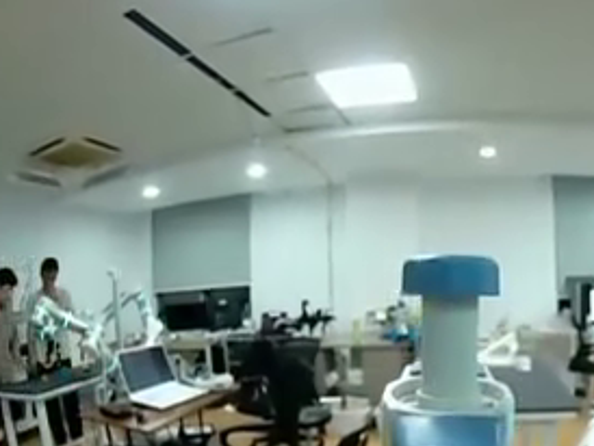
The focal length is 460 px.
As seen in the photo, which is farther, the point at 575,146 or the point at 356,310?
the point at 356,310

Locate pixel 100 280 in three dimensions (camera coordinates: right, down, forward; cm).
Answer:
(-256.6, 55.6, 557.2)

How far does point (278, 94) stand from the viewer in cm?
331.6

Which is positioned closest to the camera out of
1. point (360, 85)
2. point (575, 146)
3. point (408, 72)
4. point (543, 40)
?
point (543, 40)

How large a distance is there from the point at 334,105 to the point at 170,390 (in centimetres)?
235.6

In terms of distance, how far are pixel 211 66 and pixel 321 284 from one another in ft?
10.726

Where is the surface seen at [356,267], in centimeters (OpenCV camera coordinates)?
(67.4, 50.4, 515.5)

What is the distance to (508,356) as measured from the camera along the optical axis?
2.487m

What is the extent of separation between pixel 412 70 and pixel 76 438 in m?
4.089

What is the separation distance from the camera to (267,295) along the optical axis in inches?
223.39

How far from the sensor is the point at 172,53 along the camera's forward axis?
255.6cm

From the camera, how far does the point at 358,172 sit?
5092 mm

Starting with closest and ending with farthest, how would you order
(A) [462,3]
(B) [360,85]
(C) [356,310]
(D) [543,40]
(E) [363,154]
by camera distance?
(A) [462,3], (D) [543,40], (B) [360,85], (E) [363,154], (C) [356,310]

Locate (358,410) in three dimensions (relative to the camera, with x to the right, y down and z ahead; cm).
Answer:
(45.5, 146.6, 338.8)

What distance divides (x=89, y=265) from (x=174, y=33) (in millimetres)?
3864

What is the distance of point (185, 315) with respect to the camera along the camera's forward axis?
6031 mm

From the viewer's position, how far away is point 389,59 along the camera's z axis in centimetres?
277.6

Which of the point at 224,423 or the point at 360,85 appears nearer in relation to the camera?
the point at 360,85

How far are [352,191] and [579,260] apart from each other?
272.1cm

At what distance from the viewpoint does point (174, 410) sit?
1970 mm

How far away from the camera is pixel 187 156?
436.9cm

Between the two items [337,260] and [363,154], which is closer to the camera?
[363,154]

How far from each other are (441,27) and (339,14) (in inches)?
21.92
